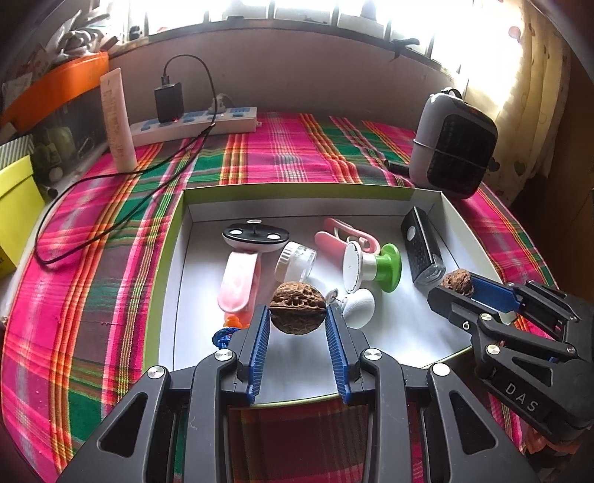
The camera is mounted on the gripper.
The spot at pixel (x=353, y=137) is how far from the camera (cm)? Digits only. 35.0
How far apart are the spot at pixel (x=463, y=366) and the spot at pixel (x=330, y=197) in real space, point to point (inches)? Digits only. 6.8
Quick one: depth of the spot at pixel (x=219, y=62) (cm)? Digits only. 33.3
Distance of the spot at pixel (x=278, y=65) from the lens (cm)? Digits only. 36.3
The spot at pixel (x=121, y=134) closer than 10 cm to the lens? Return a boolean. false
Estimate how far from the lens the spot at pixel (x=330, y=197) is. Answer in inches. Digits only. 7.3
